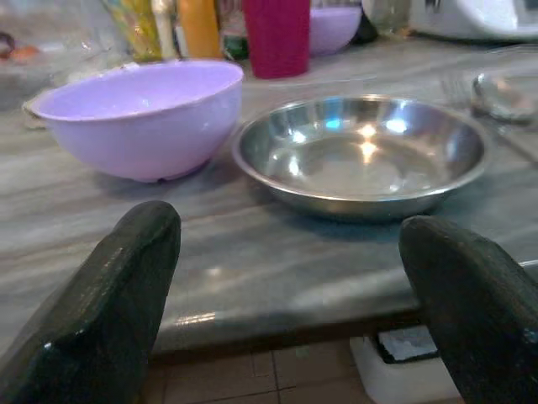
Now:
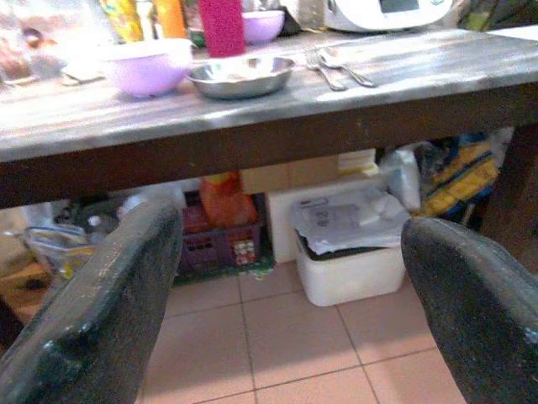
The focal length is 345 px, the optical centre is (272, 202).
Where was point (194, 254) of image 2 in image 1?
hidden
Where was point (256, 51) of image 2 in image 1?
[324, 69]
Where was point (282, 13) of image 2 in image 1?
[358, 10]
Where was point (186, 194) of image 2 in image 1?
hidden
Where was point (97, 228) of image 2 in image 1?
hidden
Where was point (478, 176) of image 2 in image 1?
out of view
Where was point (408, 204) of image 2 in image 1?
hidden
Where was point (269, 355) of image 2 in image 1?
out of view
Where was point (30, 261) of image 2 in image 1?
hidden
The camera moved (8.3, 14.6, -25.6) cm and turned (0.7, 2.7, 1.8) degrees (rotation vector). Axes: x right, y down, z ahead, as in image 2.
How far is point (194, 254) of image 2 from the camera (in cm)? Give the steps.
Same point in image 1: hidden, so can't triangulate
Depth: about 112.8 cm
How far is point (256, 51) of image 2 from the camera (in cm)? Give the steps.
Same point in image 1: (324, 69)
Lens distortion: small
Without the rotation = (324, 69) rotated by (-0.7, -2.7, -1.8) degrees = (303, 73)
Parallax in x = 303 - 256 = 47 px
Pixels from centre = 303 - 272 = 31 px
Depth = (focal length * move right - pixels from centre * move ahead) / parallax = (345 * 8.3 - 31 * (-25.6)) / 47 = (2863.5 - (-793.6)) / 47 = 3657.1 / 47 = 77.8 cm
